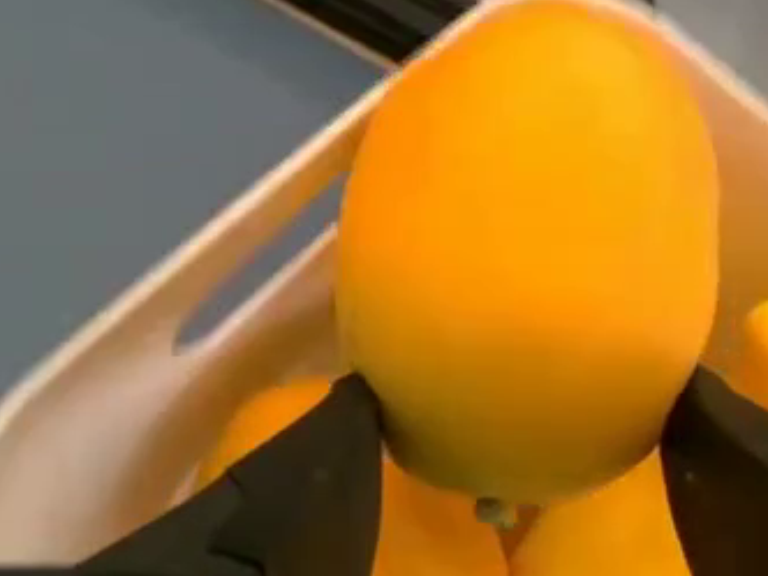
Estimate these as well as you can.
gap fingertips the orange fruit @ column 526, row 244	3.3 cm
